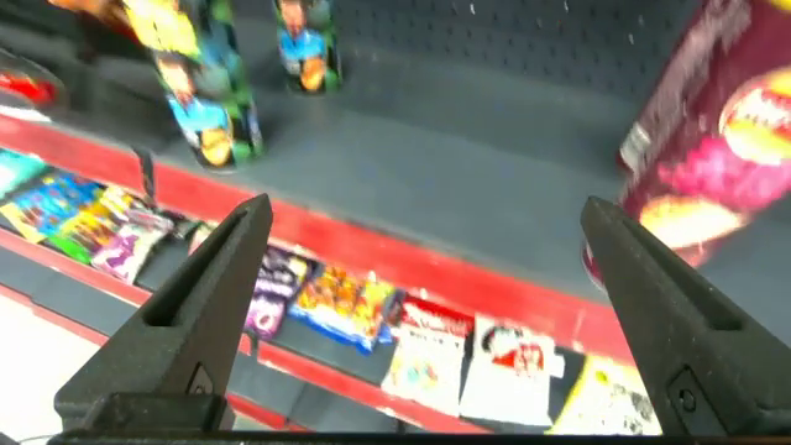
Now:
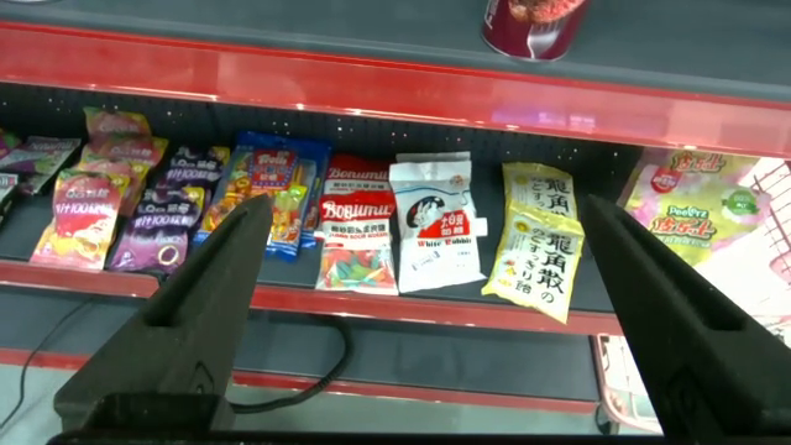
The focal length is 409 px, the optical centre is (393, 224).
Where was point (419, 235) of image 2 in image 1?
[492, 361]
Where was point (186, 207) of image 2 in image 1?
[287, 276]
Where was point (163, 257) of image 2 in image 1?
[260, 321]
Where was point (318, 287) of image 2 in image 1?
[384, 385]
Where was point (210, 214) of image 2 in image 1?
[306, 290]
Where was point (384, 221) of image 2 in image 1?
[460, 340]
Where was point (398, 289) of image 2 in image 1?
[459, 411]
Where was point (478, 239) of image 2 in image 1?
[552, 379]
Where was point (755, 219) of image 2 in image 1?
out of view
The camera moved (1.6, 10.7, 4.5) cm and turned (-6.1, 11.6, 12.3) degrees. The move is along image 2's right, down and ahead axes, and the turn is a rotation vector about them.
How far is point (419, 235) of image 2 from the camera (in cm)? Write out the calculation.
Match in image 1: (492, 361)
Lens distortion: small
With the camera's turn undone = (492, 361) rotated by (6.1, -11.6, -12.3) degrees = (427, 297)
Shift in y = 297 − 235 = 62 px
Pixels from centre = 297 − 224 = 73 px
Depth = (focal length × move down − pixels from centre × move ahead) / shift = (409 × 10.7 − 73 × 4.5) / 62 = (4376.3 − 328.5) / 62 = 4047.8 / 62 = 65.3 cm
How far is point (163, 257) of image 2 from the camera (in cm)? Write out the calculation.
Match in image 1: (260, 321)
Lens distortion: small
With the camera's turn undone = (260, 321) rotated by (6.1, -11.6, -12.3) degrees = (187, 319)
Shift in y = 319 − 257 = 62 px
Pixels from centre = 319 − 224 = 95 px
Depth = (focal length × move down − pixels from centre × move ahead) / shift = (409 × 10.7 − 95 × 4.5) / 62 = (4376.3 − 427.5) / 62 = 3948.8 / 62 = 63.7 cm
